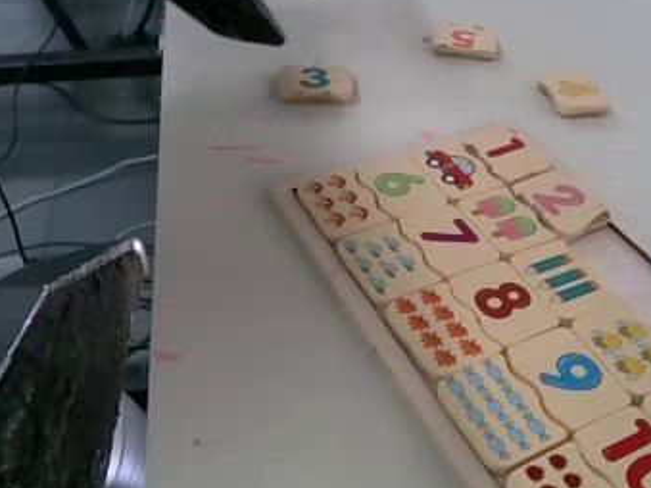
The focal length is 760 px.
Prompt: depth from camera for point (438, 266)
a: 28.4 cm
b: 56.4 cm
Response: a

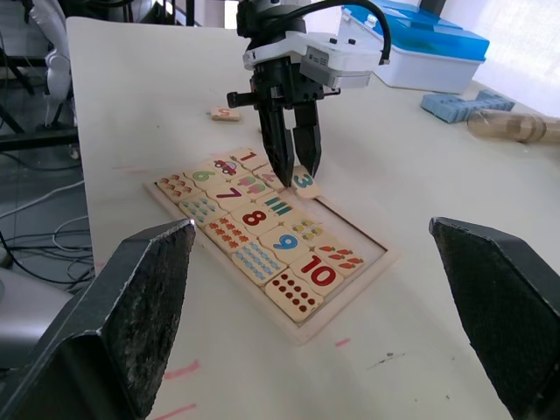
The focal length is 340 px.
Prompt: depth from camera for point (175, 261)
a: 2.6 cm
b: 15.6 cm
c: 8.6 cm
d: 4.8 cm
Response: c

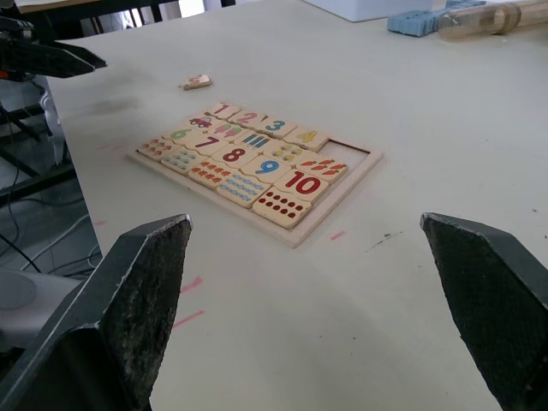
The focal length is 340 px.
Prompt: depth from camera for point (121, 282)
a: 25.5 cm
b: 52.4 cm
c: 12.5 cm
d: 6.1 cm
Response: d

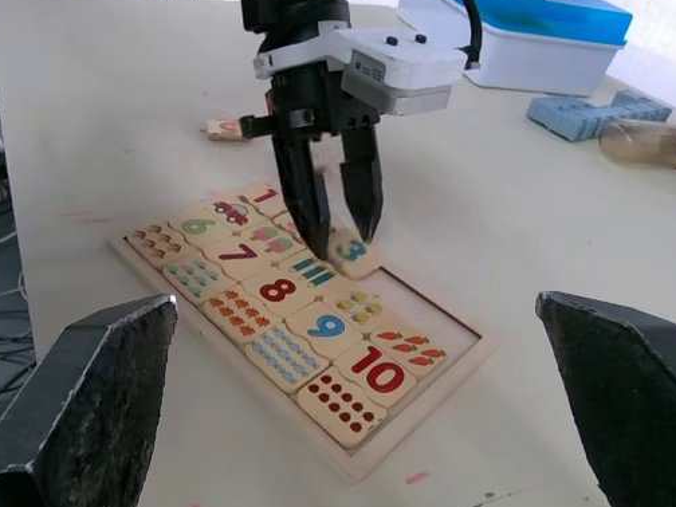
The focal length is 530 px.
Prompt: depth from camera for point (129, 252)
a: 29.8 cm
b: 45.5 cm
Response: a

